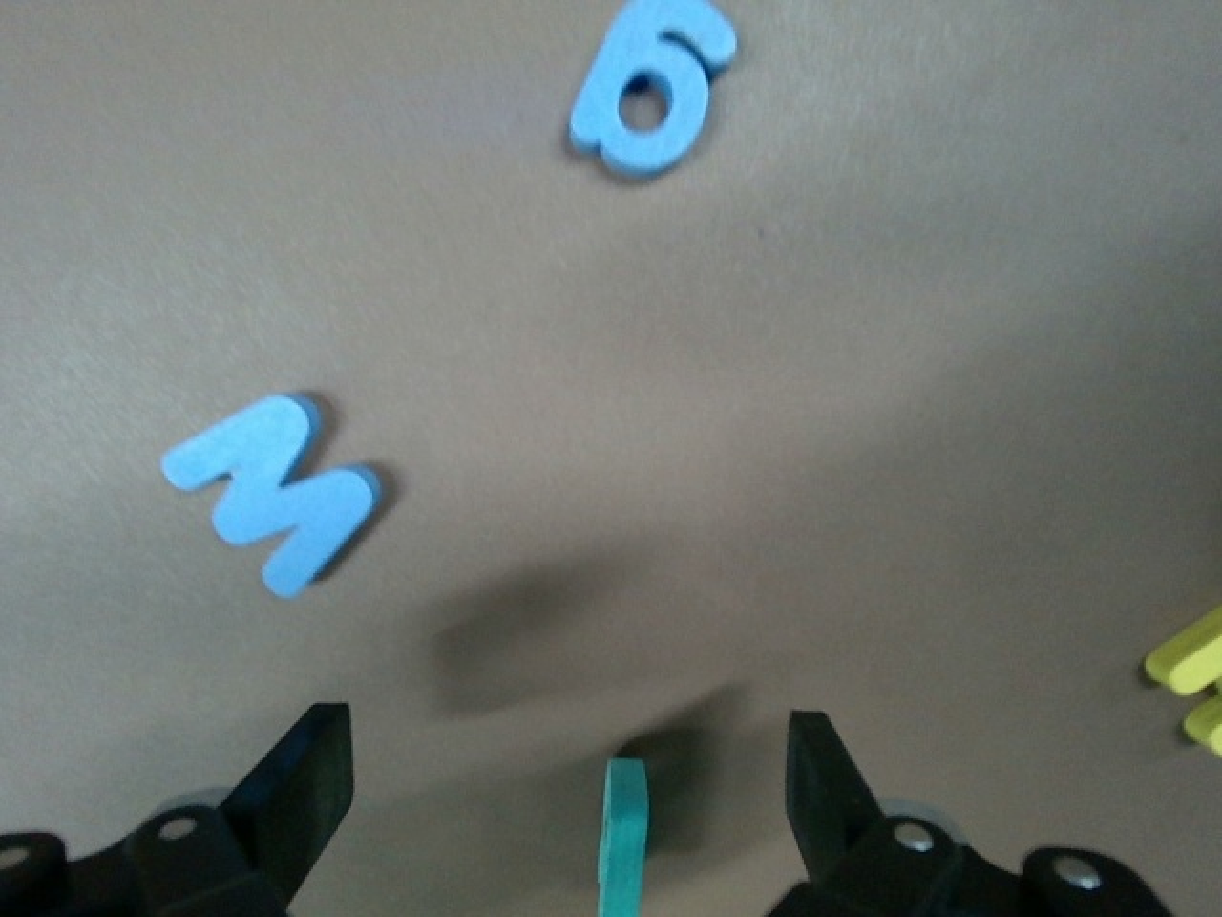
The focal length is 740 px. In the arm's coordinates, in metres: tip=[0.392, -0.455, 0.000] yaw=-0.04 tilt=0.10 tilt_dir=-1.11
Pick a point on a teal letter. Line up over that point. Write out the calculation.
Teal letter: pixel (623, 835)
Where the gripper would land: (571, 727)
Gap right in the image ≈ 0.010 m
Gap up in the image ≈ -0.011 m
Image right, in the arm's axes = (cos(yaw), sin(yaw)) = (cos(-0.04), sin(-0.04)) = (0.999, -0.040)
Image up, in the arm's axes = (-sin(yaw), cos(yaw)) = (0.040, 0.999)
Move = gap right × image right + gap up × image up = 0.010 × (0.999, -0.040) + (-0.011) × (0.040, 0.999) = (0.010, -0.011) m
New position = tip + move = (0.392, -0.455) + (0.010, -0.011) = (0.402, -0.466) m
Length of the move = √(0.010² + (-0.011)²) = 0.015 m
Lined up to begin with (within 0.02 m)? 0.015 < 0.02, so yes
